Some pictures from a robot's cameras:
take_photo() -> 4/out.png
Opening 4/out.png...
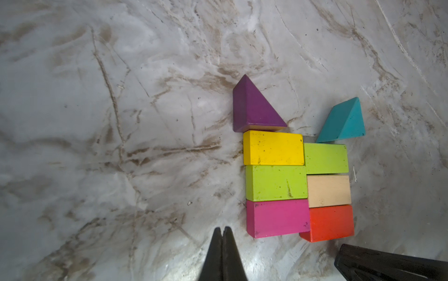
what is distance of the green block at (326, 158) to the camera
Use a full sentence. The photo places the green block at (326, 158) at a depth of 167 millimetres.
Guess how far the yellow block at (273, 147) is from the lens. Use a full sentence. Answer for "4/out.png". Along the camera's viewing axis, the yellow block at (273, 147) is 149 millimetres out.
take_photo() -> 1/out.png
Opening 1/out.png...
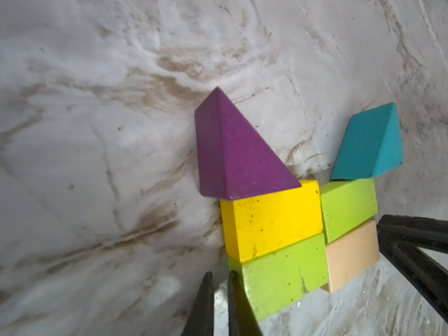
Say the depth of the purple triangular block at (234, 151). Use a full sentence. The range from the camera to the purple triangular block at (234, 151) is 73 millimetres.
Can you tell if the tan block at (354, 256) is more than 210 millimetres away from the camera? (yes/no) no
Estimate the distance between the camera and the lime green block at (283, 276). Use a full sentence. The z-distance from the camera to the lime green block at (283, 276) is 99 millimetres.
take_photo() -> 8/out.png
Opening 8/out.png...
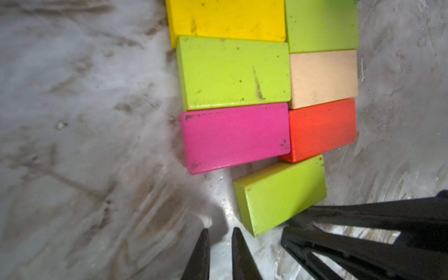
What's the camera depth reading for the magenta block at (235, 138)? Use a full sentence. The estimated depth of the magenta block at (235, 138) from the camera is 82 millimetres.
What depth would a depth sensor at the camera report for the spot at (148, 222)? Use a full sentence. Looking through the camera, the spot at (148, 222) is about 82 millimetres away.
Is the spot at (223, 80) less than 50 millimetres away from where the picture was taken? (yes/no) no
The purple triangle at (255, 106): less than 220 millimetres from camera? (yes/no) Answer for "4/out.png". yes
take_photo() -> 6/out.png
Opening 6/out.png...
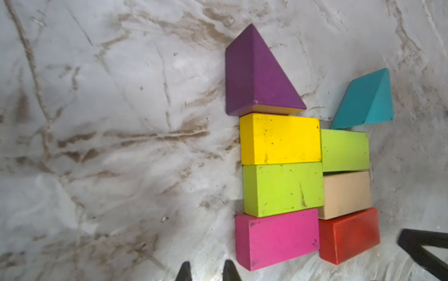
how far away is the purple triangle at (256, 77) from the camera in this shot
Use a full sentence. The camera depth at the purple triangle at (256, 77) is 115 millimetres.
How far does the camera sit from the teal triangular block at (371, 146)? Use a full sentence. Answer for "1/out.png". The depth of the teal triangular block at (371, 146) is 129 millimetres.
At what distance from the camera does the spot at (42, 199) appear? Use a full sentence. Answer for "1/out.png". The spot at (42, 199) is at a depth of 69 millimetres.
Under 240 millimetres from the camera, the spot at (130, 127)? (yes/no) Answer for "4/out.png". yes
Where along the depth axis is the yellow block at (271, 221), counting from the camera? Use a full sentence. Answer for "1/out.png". The yellow block at (271, 221) sits 97 millimetres from the camera.
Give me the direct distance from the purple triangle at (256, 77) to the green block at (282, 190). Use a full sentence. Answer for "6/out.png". Between the purple triangle at (256, 77) and the green block at (282, 190), the distance is 68 millimetres.
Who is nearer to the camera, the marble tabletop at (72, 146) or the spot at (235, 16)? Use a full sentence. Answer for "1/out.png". Of the marble tabletop at (72, 146) and the spot at (235, 16), the camera is closer to the marble tabletop at (72, 146).
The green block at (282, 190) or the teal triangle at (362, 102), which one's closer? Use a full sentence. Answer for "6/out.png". Out of the teal triangle at (362, 102) and the green block at (282, 190), closest to the camera is the green block.
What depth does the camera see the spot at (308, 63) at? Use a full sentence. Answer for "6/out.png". The spot at (308, 63) has a depth from the camera of 182 millimetres.
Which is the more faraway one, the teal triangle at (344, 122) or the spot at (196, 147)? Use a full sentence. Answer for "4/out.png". Seen from the camera, of the teal triangle at (344, 122) and the spot at (196, 147) the further one is the teal triangle at (344, 122).
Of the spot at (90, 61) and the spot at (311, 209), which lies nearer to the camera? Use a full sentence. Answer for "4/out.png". The spot at (90, 61) and the spot at (311, 209) differ in depth, and the closer of them is the spot at (90, 61).
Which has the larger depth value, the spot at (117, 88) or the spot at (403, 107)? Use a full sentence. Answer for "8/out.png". Depth comparison of the spot at (117, 88) and the spot at (403, 107): the farther is the spot at (403, 107).
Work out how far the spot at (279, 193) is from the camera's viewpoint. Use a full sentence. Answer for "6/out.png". The distance between the lens and the spot at (279, 193) is 135 millimetres.
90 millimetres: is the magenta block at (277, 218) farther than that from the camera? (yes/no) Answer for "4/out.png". yes
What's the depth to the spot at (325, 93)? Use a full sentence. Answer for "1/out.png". From the lens, the spot at (325, 93) is about 145 millimetres away.
